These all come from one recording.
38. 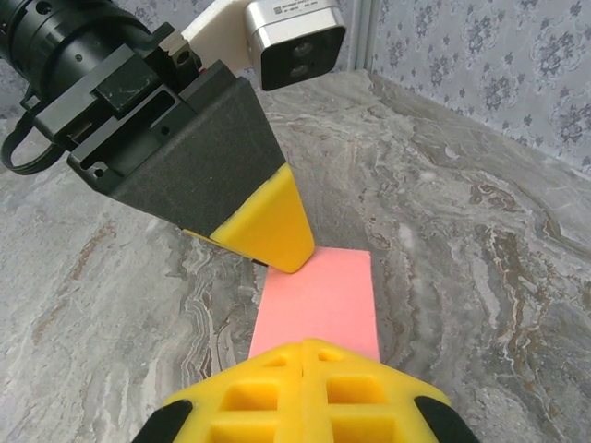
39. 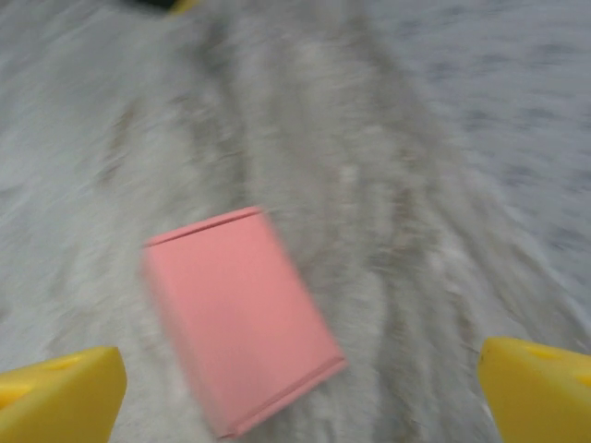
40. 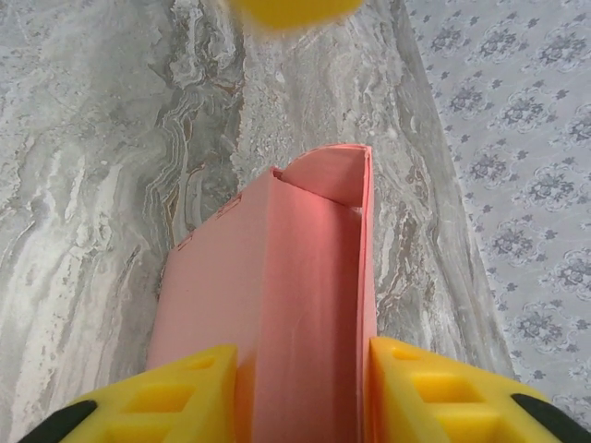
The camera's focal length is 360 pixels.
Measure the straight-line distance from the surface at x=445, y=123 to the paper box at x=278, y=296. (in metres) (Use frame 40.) About 0.575 m.
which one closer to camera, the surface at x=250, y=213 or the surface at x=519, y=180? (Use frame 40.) The surface at x=250, y=213.
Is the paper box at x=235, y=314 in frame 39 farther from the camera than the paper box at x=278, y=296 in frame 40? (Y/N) Y.
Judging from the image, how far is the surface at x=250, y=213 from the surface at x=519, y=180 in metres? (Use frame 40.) About 0.509 m.
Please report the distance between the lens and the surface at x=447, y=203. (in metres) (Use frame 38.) About 0.353 m.
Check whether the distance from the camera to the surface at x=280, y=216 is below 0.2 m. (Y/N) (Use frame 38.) Y.
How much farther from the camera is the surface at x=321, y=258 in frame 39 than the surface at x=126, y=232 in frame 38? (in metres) 0.071 m.
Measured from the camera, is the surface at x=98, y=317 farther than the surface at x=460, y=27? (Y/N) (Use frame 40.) N.
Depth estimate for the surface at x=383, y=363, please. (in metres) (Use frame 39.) About 0.348 m.
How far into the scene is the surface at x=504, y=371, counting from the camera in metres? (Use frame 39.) About 0.084 m.
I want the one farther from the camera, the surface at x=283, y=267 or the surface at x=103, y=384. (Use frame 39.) The surface at x=283, y=267.
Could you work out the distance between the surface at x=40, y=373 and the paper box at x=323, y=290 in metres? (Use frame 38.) About 0.191 m.
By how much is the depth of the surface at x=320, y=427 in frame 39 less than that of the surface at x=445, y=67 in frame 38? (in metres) 0.282 m.
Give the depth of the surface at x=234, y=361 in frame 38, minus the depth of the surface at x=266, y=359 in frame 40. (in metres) 0.133 m.
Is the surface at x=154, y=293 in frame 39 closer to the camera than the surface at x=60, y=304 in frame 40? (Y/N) N.
